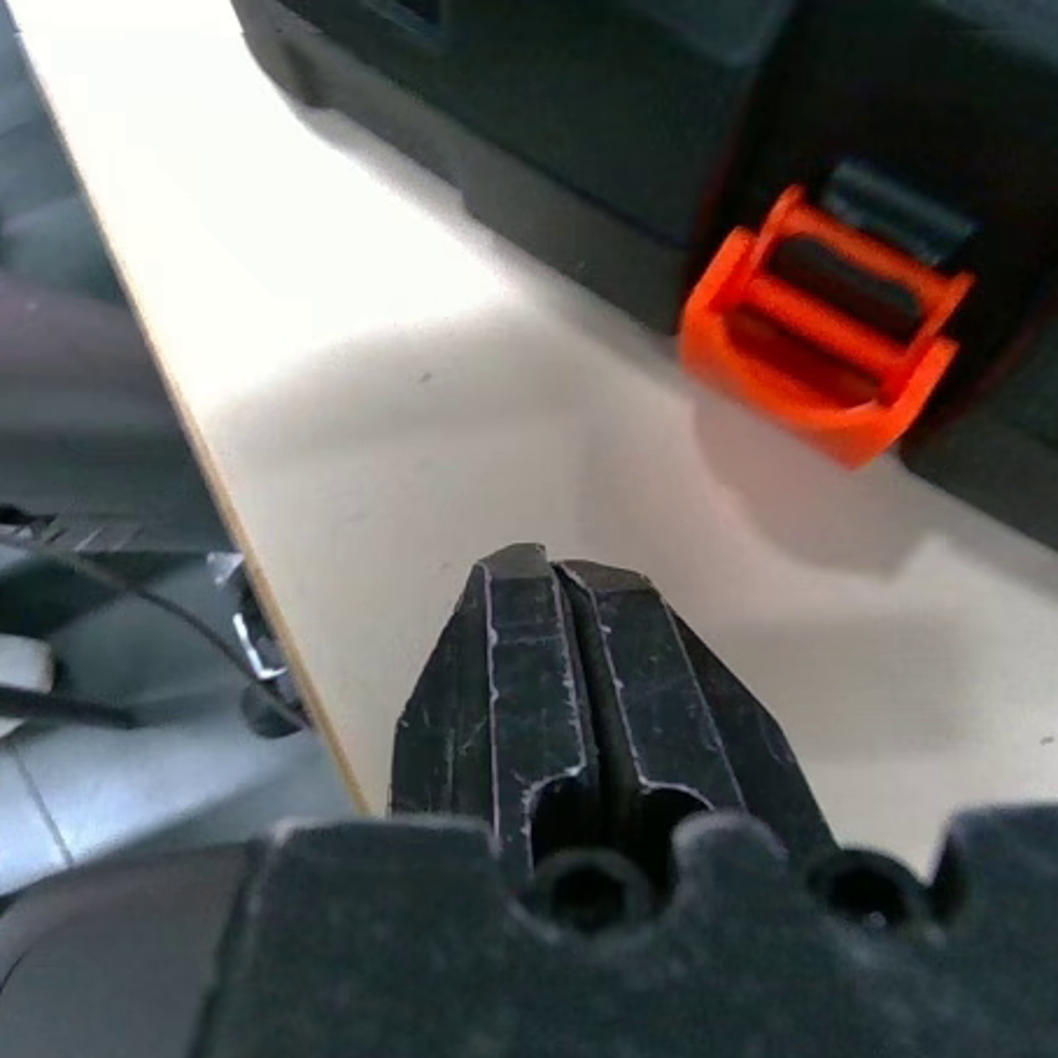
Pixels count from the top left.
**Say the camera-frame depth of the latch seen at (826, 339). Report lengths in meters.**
I'd say 0.108 meters.

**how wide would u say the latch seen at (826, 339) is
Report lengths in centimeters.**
Approximately 2.9 centimeters.

